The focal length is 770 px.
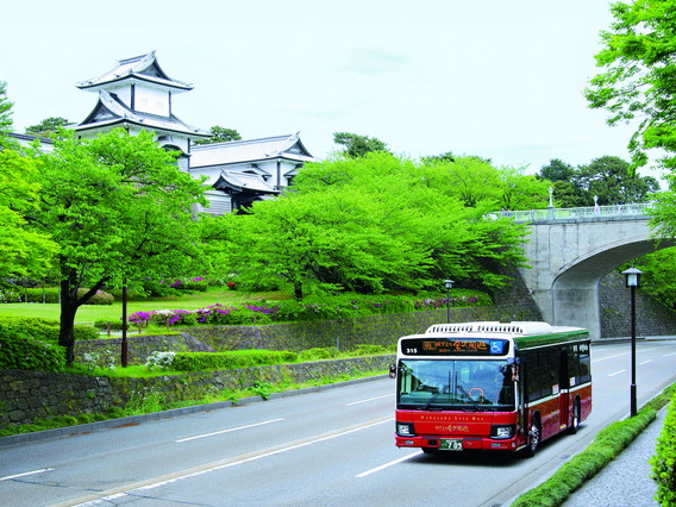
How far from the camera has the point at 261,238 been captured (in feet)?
115

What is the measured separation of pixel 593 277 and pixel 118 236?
171ft

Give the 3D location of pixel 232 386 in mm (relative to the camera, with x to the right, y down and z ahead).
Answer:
(-3453, 4350, 25153)

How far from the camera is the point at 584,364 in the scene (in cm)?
1855

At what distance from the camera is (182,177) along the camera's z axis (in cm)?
2172

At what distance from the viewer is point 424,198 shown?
51800 millimetres

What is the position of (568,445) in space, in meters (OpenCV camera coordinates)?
(4.80, 4.00, 15.92)

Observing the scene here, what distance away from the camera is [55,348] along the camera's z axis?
19.9 metres

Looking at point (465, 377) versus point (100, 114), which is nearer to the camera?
point (465, 377)

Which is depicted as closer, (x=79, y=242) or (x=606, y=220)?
(x=79, y=242)

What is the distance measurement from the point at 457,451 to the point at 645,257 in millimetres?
63200

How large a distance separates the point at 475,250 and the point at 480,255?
50.2 inches

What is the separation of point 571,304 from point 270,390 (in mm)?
42315

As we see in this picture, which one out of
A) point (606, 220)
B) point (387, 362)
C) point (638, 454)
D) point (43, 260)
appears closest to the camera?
point (638, 454)

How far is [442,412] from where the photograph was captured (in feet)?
43.9

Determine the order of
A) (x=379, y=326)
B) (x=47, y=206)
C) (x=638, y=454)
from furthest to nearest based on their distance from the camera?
(x=379, y=326)
(x=47, y=206)
(x=638, y=454)

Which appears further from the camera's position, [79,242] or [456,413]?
[79,242]

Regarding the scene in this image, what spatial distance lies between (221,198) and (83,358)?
38576mm

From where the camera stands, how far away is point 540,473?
12.9 metres

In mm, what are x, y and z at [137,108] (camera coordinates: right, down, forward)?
(-16158, -11654, 61878)

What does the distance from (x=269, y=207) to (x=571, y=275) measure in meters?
34.0

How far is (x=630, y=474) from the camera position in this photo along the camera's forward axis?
1124cm

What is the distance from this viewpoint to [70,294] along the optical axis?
2159 cm
